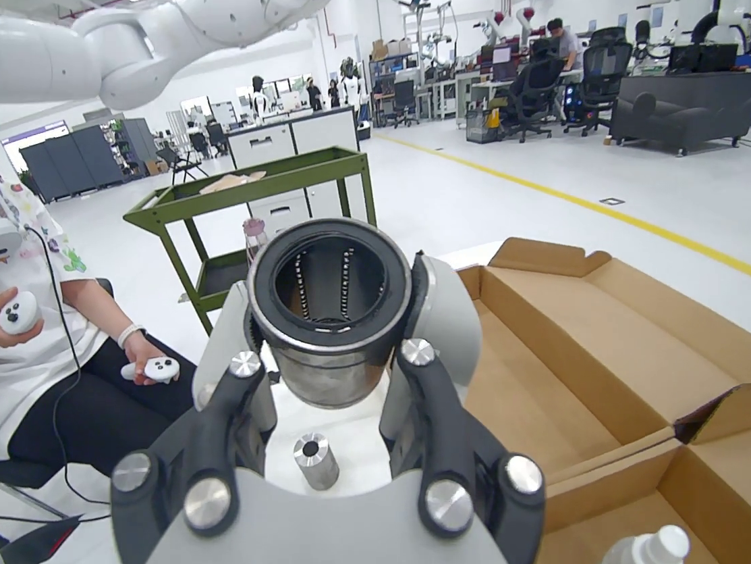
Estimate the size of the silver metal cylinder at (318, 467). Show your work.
Real span ≈ 6.1 cm
Edge pixels: (305, 434), (327, 488)
Apparent span = √((327 − 305)² + (488 − 434)²) = 58 px
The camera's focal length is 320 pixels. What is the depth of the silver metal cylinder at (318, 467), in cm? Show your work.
Depth = focal length × real span ÷ apparent span = 320 × 6.1 ÷ 58 = 33.7 cm
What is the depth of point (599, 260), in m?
0.537
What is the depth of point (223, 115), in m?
5.246
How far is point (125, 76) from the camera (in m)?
0.414
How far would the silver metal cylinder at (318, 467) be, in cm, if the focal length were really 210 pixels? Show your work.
Depth = focal length × real span ÷ apparent span = 210 × 6.1 ÷ 58 = 22.1 cm
